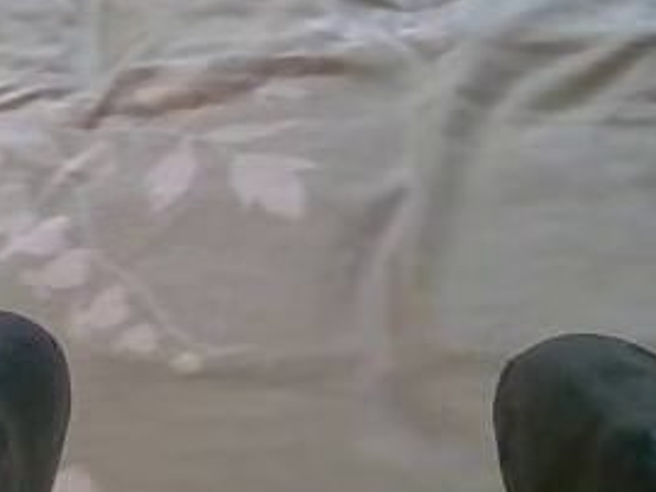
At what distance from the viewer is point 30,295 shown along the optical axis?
366mm

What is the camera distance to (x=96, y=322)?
35.8 centimetres

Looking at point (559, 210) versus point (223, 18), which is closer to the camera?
point (559, 210)

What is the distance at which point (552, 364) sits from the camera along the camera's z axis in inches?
3.72

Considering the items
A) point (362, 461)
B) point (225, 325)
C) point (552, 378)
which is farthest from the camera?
point (225, 325)

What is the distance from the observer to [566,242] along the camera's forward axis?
374 mm

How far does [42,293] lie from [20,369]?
290 mm

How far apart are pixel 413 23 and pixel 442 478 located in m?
0.214

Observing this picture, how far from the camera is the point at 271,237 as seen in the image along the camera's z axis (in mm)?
379

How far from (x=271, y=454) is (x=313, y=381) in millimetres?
31

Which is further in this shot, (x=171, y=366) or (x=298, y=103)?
(x=298, y=103)

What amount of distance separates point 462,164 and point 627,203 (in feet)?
0.208

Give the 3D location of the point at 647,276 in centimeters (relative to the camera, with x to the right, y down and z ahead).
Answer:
(11.3, 1.2, 36.4)

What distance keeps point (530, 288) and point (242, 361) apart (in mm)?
107

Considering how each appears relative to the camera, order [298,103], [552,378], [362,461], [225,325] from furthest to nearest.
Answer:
[298,103] > [225,325] > [362,461] > [552,378]

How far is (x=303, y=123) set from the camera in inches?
16.29

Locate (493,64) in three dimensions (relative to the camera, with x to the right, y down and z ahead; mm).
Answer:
(68, -75, 427)

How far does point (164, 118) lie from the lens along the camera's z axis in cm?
41.9

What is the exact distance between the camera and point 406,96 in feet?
1.378

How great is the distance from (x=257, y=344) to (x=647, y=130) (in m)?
0.178

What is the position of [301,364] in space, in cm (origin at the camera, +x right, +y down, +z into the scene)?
(-1.0, 4.2, 34.7)

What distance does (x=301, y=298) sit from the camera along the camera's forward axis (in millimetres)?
363
